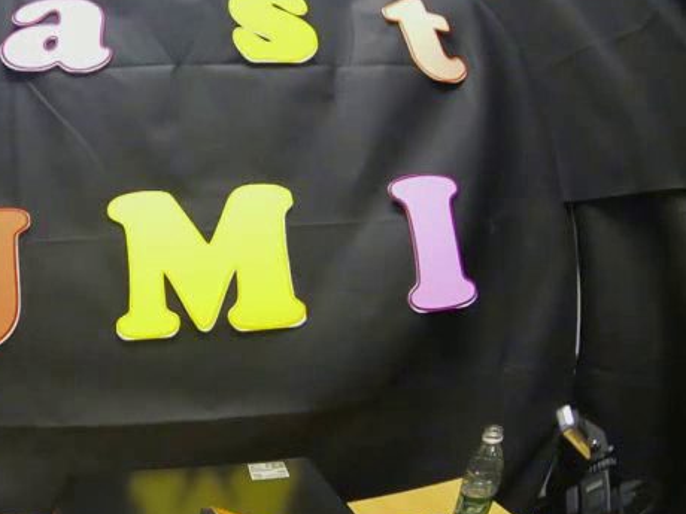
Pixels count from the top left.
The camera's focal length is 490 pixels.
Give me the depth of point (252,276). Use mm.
816 millimetres

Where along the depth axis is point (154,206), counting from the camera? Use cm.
76.8 centimetres

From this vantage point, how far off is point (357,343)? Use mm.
859 millimetres

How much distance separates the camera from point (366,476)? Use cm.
85.7 centimetres

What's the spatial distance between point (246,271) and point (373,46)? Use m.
0.659 metres

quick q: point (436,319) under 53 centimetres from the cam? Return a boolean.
false

